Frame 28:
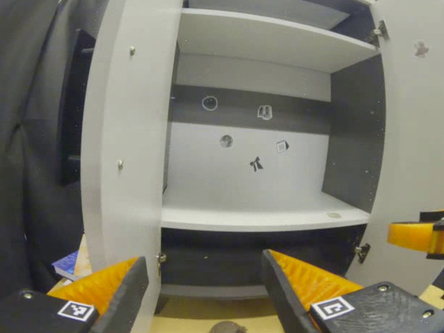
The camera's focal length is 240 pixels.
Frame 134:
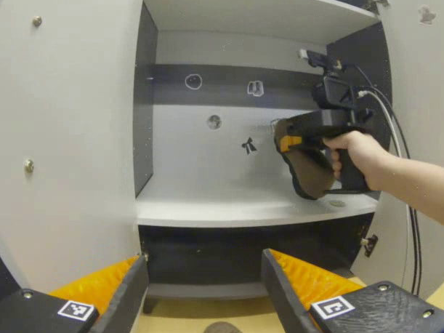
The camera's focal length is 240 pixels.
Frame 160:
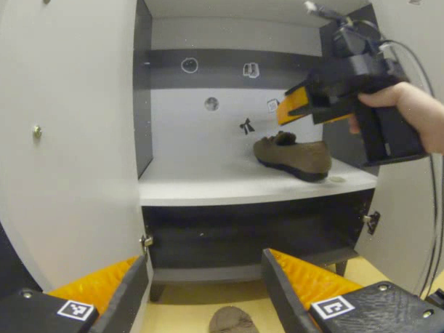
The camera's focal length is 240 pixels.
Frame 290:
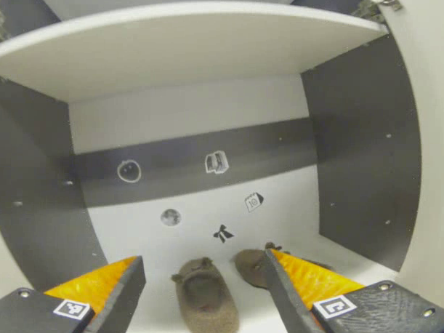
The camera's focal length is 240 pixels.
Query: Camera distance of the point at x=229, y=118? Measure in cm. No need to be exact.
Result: 43 cm.
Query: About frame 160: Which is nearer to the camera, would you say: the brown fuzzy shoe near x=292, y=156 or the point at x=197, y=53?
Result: The brown fuzzy shoe near x=292, y=156.
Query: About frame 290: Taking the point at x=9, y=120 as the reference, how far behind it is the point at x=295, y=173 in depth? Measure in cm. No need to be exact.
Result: 31 cm.
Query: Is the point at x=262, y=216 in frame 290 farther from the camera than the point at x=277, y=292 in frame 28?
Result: Yes.
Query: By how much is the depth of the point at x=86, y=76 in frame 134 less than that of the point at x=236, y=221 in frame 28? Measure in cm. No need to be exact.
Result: 29 cm.
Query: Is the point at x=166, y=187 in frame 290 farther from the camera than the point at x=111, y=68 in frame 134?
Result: Yes.
